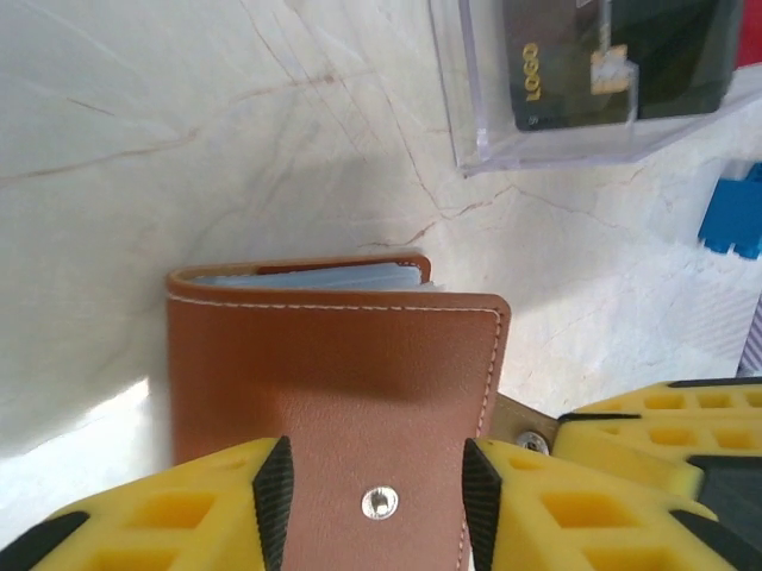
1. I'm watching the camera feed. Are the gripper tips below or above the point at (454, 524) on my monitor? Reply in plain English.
In the image, the gripper tips are above the point at (454, 524).
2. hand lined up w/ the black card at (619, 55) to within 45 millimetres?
no
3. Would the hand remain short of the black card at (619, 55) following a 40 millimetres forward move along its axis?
yes
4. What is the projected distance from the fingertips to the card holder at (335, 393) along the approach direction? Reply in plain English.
Projected onto the approach axis, the distance from the fingertips to the card holder at (335, 393) comes to 1.3 centimetres.
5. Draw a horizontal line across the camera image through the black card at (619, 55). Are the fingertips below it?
Yes.
